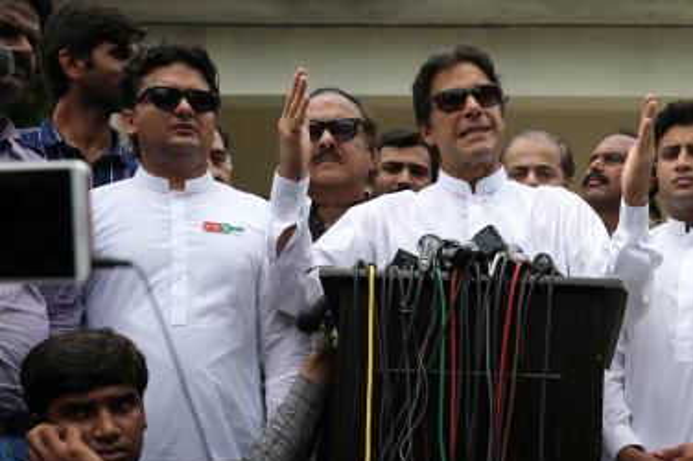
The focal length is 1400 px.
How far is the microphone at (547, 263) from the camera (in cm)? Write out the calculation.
Opposite edges: (532, 260), (561, 274)
Real size across the line of sight ≈ 8.3 cm
Apparent size = √((561 − 532)² + (274 − 260)²) = 32 px
Distance = focal length × real size / apparent size = 1400 × 8.3 / 32 = 363.1 cm
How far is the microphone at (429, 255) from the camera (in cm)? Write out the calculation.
Opposite edges: (430, 233), (430, 271)
Real size across the line of sight ≈ 9.8 cm
Apparent size = 271 − 233 = 38 px
Distance = focal length × real size / apparent size = 1400 × 9.8 / 38 = 361.1 cm
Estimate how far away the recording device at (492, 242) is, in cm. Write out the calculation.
Opposite edges: (486, 225), (505, 252)
Real size across the line of sight ≈ 8.6 cm
Apparent size = √((505 − 486)² + (252 − 225)²) = 33 px
Distance = focal length × real size / apparent size = 1400 × 8.6 / 33 = 364.8 cm
